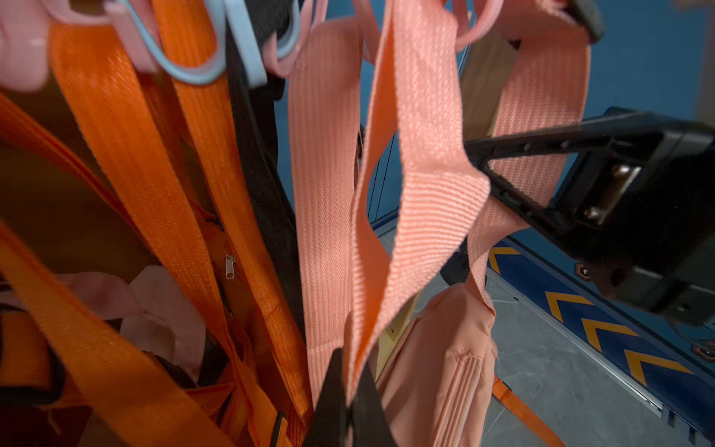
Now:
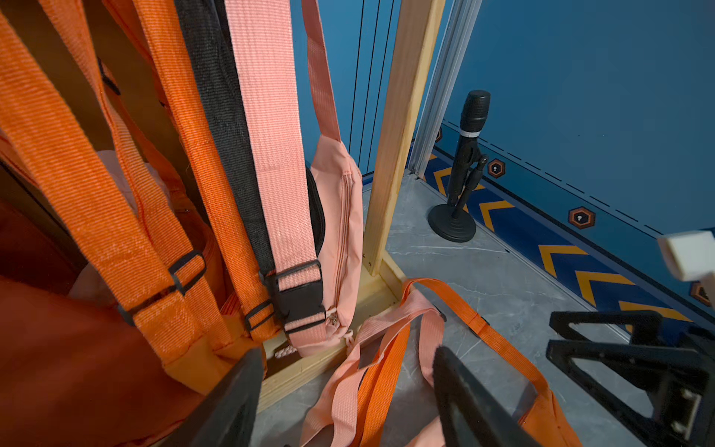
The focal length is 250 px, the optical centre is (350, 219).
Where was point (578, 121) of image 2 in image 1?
hidden
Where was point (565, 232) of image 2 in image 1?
[571, 282]
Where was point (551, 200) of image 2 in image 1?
[557, 253]
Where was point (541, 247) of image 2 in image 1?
[547, 294]
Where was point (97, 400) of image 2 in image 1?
out of view
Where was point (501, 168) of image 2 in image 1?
hidden
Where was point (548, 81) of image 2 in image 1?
hidden
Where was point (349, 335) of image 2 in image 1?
hidden
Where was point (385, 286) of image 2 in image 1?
hidden
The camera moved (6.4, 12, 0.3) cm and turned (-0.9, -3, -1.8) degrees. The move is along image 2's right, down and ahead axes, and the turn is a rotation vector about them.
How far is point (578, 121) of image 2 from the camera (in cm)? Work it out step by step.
In image 1: hidden, so can't triangulate
Depth ≈ 48.0 cm
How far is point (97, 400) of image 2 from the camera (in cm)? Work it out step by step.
In image 1: out of view, so can't triangulate
Depth ≈ 19.9 cm
